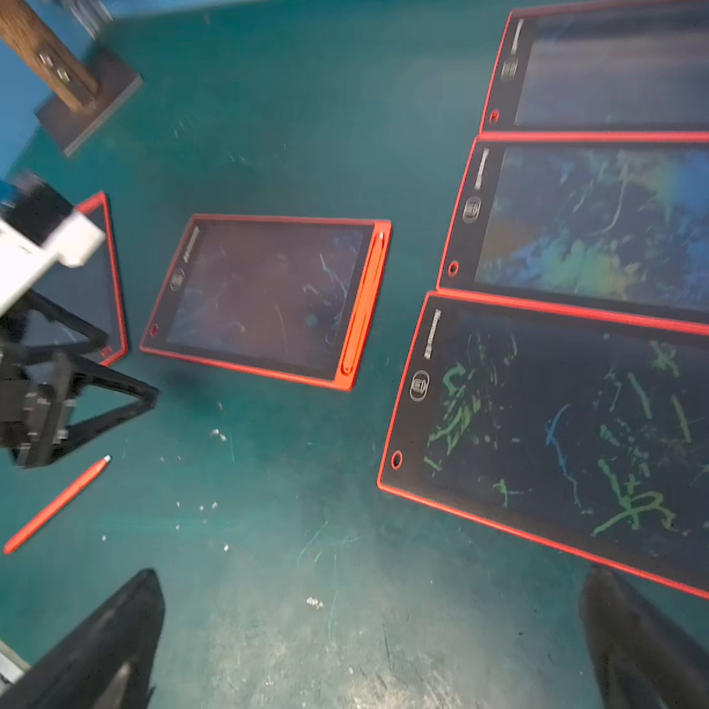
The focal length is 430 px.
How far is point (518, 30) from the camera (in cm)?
42.1
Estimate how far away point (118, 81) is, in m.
0.608
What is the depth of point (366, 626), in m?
0.275
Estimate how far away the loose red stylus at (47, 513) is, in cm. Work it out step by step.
Real size ≈ 12.2 cm
Edge pixels: (4, 553), (110, 457)
Size in pixels = sqrt((110 - 4)^2 + (553 - 457)^2) = 143 px
Depth = focal length * real size / size in pixels = 430 * 12.2 / 143 = 36.7 cm
